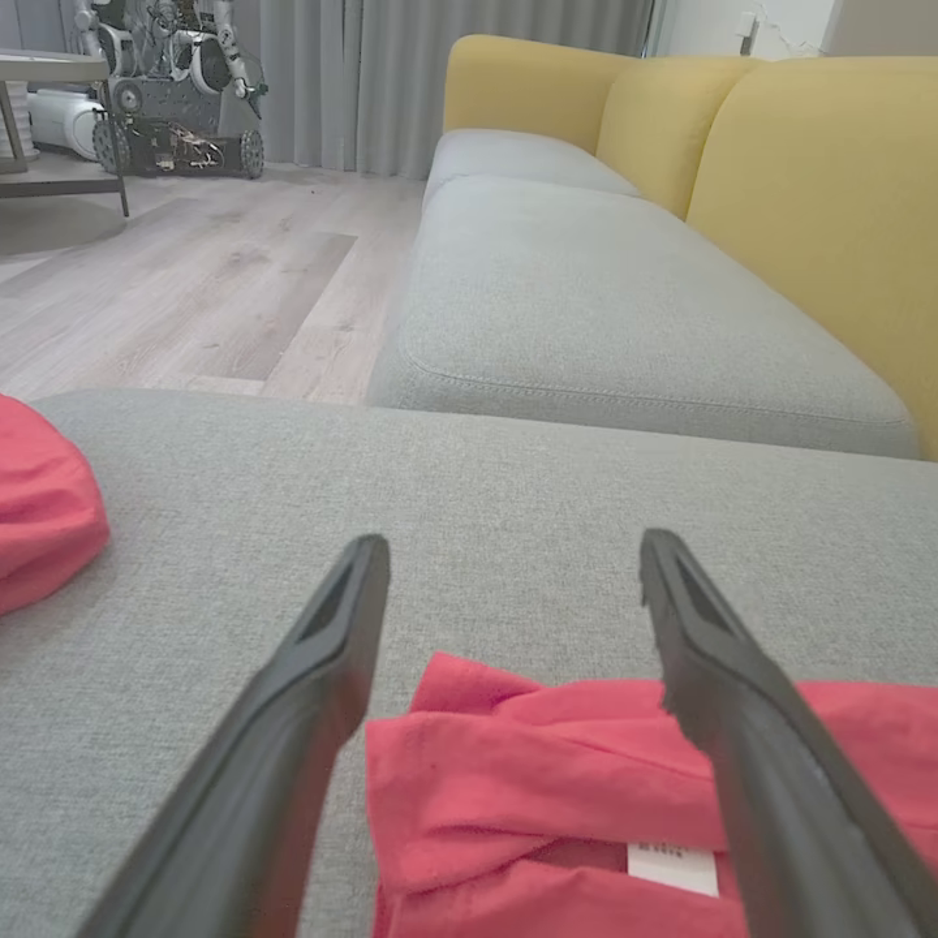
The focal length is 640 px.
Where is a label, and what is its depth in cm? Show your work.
Location: (670, 864)
Endpoints: (627, 860), (716, 874)
Apparent size = √((716 - 627)² + (874 - 860)²) = 90 px
Actual size ≈ 2.5 cm
Depth = focal length · actual size / apparent size = 640 · 2.5 / 90 = 17.8 cm
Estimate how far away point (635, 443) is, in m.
0.42
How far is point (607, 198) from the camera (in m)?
1.34
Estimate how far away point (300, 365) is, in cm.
131.7
